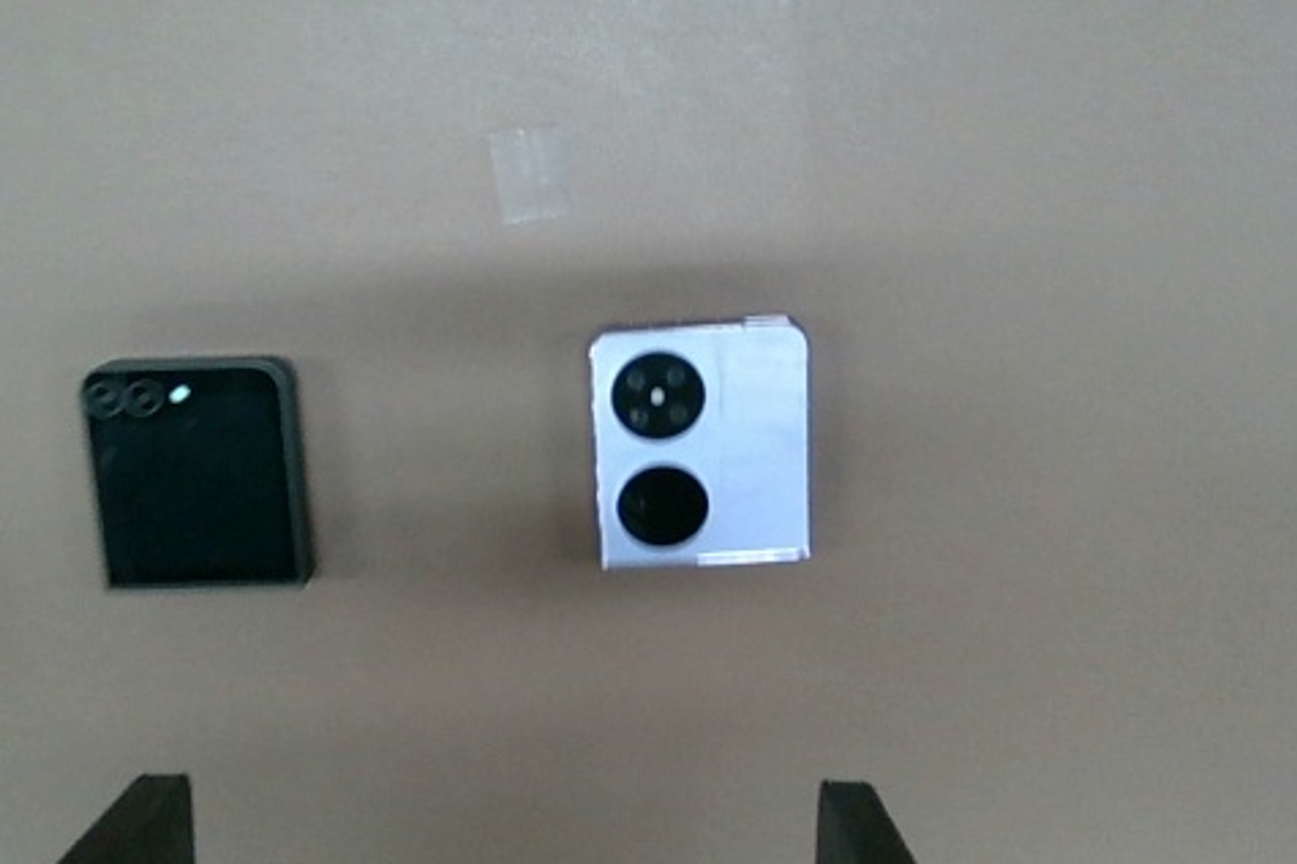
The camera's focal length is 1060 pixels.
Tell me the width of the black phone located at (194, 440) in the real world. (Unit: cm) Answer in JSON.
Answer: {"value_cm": 7.4}
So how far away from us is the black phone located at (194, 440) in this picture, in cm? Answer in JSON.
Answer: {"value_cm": 37.5}
